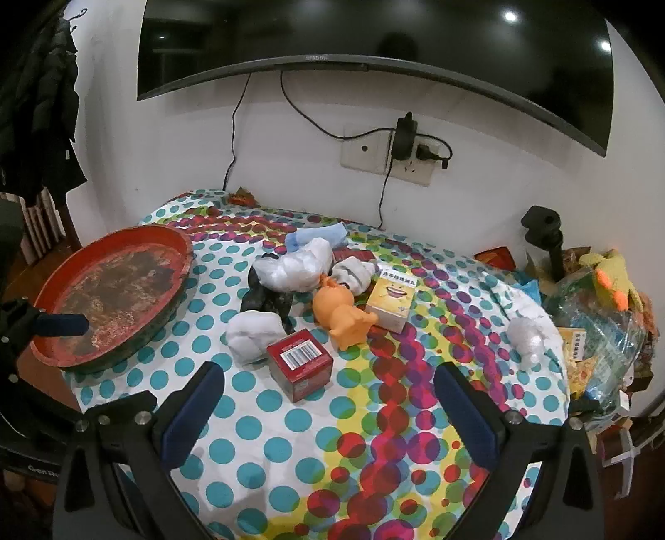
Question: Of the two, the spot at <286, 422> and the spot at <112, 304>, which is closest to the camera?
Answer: spot at <286, 422>

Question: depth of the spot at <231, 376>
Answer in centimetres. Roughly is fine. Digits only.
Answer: 24

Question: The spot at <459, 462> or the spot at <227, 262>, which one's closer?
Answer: spot at <459, 462>

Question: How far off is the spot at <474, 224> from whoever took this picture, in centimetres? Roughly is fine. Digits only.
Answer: 42

